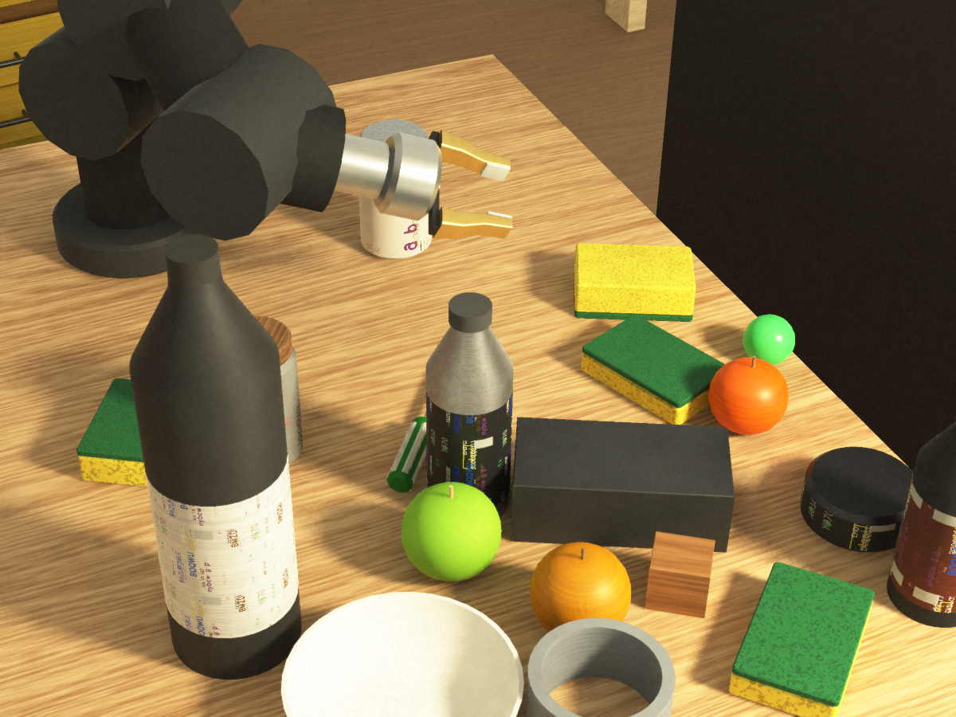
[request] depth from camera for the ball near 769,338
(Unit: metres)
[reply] Somewhere near 1.28 m.
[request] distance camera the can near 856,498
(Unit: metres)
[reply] Close to 1.12 m.
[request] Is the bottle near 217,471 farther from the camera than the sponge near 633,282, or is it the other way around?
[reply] the sponge
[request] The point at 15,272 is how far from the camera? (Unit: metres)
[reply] Roughly 1.40 m.
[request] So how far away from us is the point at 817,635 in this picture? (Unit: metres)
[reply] I'd say 1.03 m.
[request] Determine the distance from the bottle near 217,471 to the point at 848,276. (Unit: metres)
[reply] ~0.93 m
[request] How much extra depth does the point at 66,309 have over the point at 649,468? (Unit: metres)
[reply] The gap is 0.24 m.
